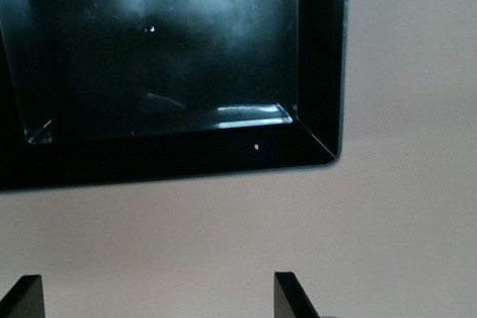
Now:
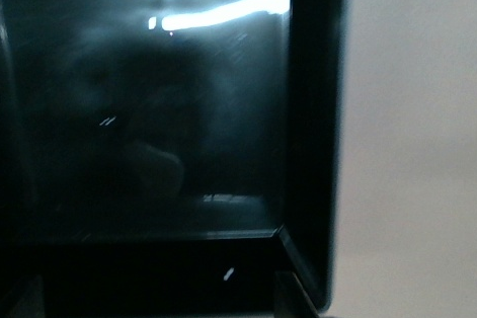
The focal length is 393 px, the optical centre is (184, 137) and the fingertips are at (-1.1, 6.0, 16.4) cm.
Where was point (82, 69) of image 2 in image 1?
out of view
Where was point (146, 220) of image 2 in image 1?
[182, 115]
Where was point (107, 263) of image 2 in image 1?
[155, 147]
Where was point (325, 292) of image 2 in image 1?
[337, 151]
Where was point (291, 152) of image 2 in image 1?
[304, 48]
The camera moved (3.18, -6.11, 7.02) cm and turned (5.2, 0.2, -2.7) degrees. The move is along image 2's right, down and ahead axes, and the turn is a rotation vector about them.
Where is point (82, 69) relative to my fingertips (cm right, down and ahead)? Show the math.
Same point in image 1: out of view, so can't triangulate
Depth by eye ≈ 33.1 cm
Right of the camera = (x - centre x) × depth / focal length = (82 - 184) × 33.1 / 393 = -8.6 cm
Down from the camera = (y - centre y) × depth / focal length = (69 - 137) × 33.1 / 393 = -5.7 cm
From the fingertips = (right, down, depth) - fingertips = (-8.6, -5.7, 33.1) - (-1.1, 6.0, 16.4) = (-7.5, -11.7, 16.7) cm
Between the fingers? no
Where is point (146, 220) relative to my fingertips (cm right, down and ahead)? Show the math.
Same point in image 1: (182, 115)
Lens distortion: small
Without the rotation = (182, 115) rotated by (-5.2, -0.2, 2.7) degrees = (181, 151)
Parallax in y = 151 - 220 = -69 px
Pixels from centre = 151 - 137 = 14 px
Depth = (focal length × move down - pixels from centre × move ahead) / parallax = (393 × (-6.11) - 14 × 7.02) / (-69) = (-2401.23 - 98.28) / (-69) = -2499.51 / (-69) = 36.2 cm
Right of the camera = (x - centre x) × depth / focal length = (146 - 184) × 36.2 / 393 = -3.5 cm
Down from the camera = (y - centre y) × depth / focal length = (220 - 137) × 36.2 / 393 = 7.6 cm
From the fingertips = (right, down, depth) - fingertips = (-3.5, 7.6, 36.2) - (-1.1, 6.0, 16.4) = (-2.4, 1.6, 19.8) cm
Between the fingers? no
